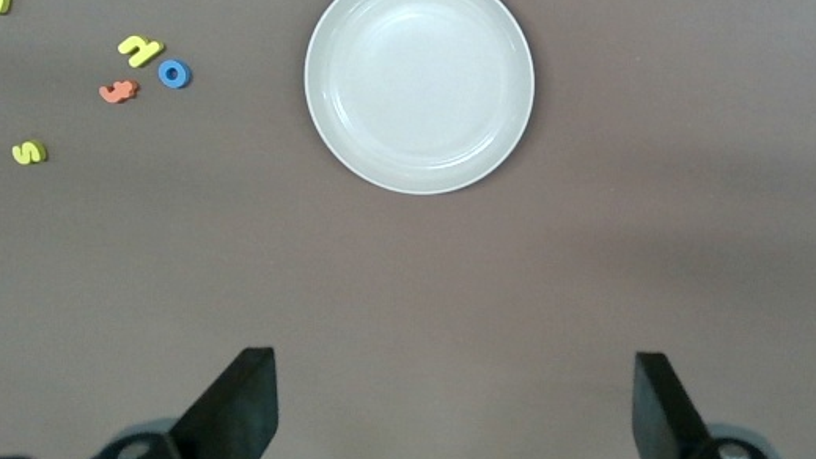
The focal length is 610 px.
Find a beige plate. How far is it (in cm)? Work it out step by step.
Position in the image: (419, 79)
Edges: (304, 80), (535, 80)
Size in pixels = 535 - 304 = 231 px
Real size: about 20.1 cm
Distance from the camera = focal length * real size / size in pixels = 610 * 20.1 / 231 = 53.1 cm
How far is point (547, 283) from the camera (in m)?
0.592
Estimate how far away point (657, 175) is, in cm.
56.6
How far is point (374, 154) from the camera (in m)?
0.559
